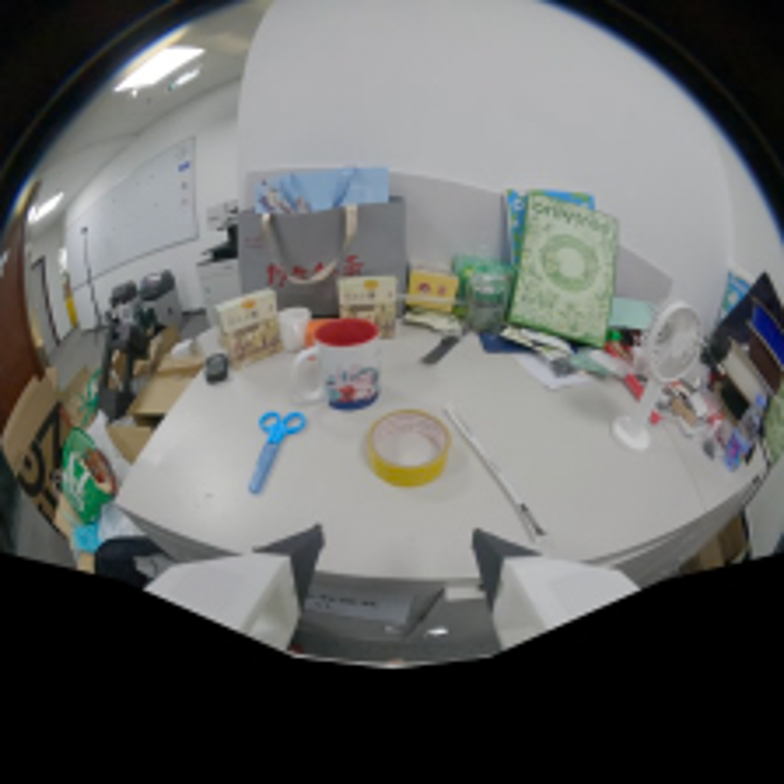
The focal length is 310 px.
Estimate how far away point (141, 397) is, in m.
1.24
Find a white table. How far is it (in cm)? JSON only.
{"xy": [579, 474], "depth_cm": 30.1}
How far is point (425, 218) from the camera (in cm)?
56.6
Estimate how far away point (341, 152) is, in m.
0.48
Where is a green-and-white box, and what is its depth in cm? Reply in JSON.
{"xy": [565, 267], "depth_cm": 48.4}
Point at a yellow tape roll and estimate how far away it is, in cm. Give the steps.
Pixel: (407, 446)
Edges: (369, 448), (446, 448)
Size in pixels = 446 − 369 = 77 px
Actual size ≈ 8.5 cm
Depth = focal length × actual size ÷ size in pixels = 310 × 8.5 ÷ 77 = 34.2 cm
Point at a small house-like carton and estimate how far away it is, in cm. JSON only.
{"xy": [250, 327], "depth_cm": 45.1}
